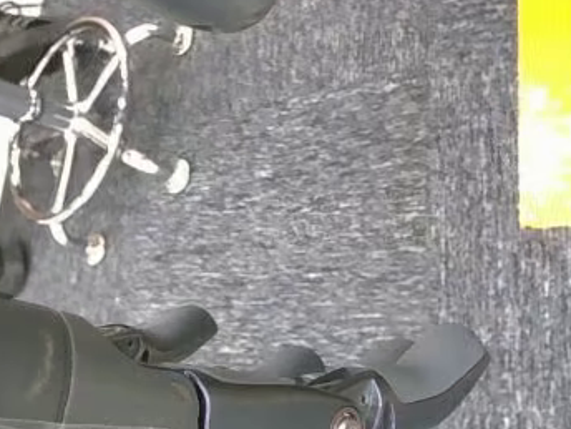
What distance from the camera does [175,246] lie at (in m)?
1.04

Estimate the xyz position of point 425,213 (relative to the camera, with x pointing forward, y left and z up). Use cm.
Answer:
(74.7, -14.6, 0.2)

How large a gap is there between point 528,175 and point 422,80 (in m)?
0.17

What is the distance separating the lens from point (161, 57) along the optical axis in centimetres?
114.8

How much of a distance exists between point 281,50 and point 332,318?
0.37m

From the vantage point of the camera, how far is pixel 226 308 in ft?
3.08

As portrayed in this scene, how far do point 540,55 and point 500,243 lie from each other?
186 millimetres

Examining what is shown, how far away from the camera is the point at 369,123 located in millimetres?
822

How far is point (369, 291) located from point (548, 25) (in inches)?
12.92

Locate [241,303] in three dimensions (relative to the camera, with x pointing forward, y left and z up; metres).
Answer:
(0.921, 0.056, -0.112)

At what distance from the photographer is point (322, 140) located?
34.21 inches

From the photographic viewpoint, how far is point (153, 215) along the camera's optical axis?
1086 mm

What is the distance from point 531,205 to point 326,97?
310mm

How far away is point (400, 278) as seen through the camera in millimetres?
754

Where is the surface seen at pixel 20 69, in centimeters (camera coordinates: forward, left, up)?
(117.5, 43.9, 24.2)

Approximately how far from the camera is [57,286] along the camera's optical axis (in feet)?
4.09

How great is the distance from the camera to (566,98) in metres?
0.66

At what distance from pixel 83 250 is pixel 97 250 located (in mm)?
42
